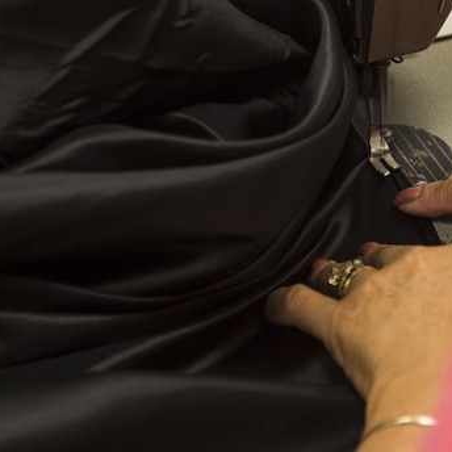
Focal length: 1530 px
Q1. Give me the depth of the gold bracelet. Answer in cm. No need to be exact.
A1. 82 centimeters.

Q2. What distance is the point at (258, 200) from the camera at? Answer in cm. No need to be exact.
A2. Somewhere near 92 centimeters.

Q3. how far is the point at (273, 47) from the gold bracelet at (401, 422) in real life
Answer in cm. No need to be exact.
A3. roughly 27 centimeters

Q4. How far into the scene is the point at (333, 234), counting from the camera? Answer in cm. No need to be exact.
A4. I'd estimate 101 centimeters.

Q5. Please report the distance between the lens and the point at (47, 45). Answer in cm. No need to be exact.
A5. Its depth is about 89 centimeters.

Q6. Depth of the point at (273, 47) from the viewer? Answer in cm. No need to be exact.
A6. About 97 centimeters.

